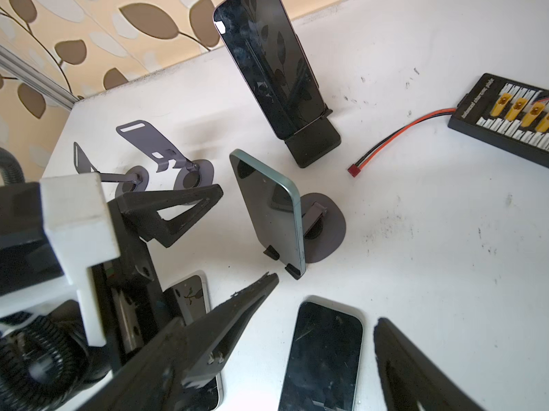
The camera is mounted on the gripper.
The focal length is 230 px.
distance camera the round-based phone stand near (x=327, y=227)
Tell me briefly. It's about 289 millimeters away.
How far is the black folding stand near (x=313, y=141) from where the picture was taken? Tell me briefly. Somewhere near 330 millimeters.
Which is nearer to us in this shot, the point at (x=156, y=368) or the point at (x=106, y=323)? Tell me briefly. It's the point at (x=156, y=368).
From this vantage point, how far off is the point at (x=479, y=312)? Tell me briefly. Its depth is about 210 millimeters.
